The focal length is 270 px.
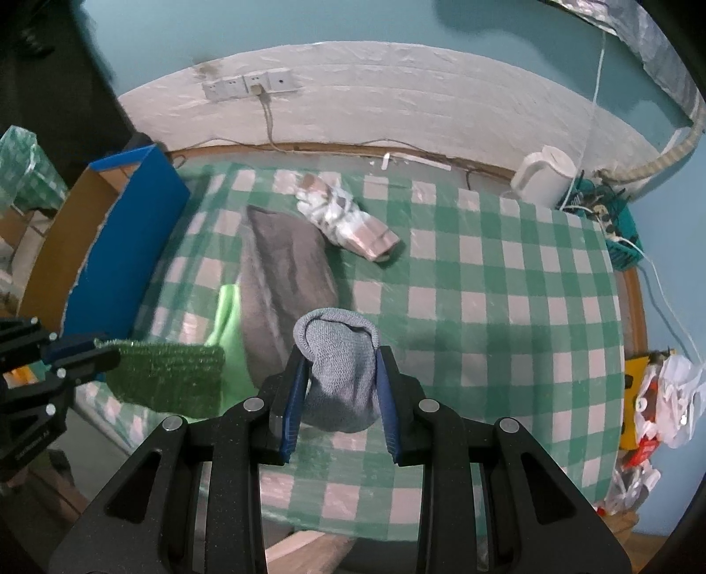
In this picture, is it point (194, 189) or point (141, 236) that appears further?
point (194, 189)

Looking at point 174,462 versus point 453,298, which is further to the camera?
point 453,298

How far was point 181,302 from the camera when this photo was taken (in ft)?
0.901

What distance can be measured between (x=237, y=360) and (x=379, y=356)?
15.8 centimetres

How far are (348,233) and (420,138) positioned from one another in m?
0.696

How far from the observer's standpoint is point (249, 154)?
0.929 metres

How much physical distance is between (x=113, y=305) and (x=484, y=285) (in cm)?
44.6

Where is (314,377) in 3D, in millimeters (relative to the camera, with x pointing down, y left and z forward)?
(36, 11, 103)

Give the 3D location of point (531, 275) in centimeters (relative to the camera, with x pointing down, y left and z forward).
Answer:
(-1.3, -23.4, 27.8)

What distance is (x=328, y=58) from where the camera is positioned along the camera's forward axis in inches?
22.08

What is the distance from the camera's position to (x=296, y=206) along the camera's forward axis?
327mm

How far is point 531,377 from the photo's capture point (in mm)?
233

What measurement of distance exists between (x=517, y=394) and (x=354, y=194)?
0.984 ft

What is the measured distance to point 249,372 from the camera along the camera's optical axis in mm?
193

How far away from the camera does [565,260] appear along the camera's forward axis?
27.3 cm

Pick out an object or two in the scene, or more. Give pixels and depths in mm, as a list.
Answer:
- grey cloth (283, 270): 226 mm
- green checked tablecloth (508, 287): 278 mm
- rolled grey sock (340, 353): 101 mm
- white kettle (545, 177): 537 mm

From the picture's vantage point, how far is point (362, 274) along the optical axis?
298mm

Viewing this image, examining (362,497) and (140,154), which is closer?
(362,497)
